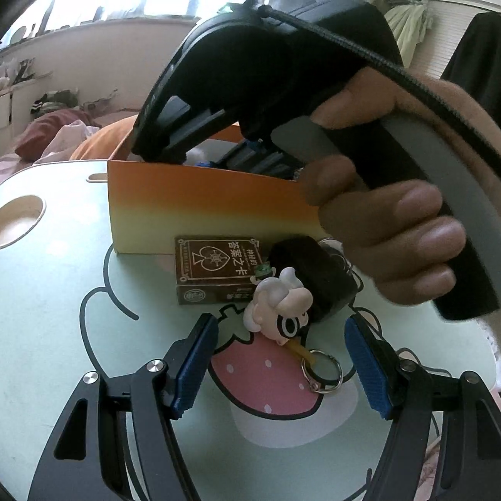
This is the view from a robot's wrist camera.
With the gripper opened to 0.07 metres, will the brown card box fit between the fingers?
Yep

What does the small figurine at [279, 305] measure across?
0.033 metres

